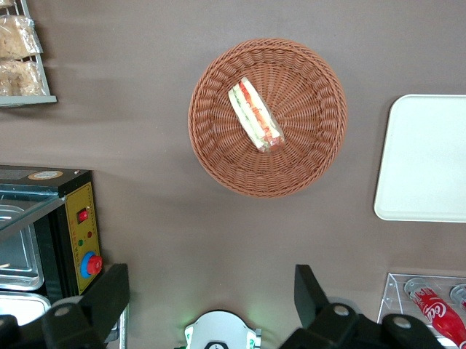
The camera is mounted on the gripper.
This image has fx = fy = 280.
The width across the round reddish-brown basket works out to 290 mm.
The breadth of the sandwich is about 51 mm.
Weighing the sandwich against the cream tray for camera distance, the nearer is the sandwich.
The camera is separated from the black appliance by 575 mm.
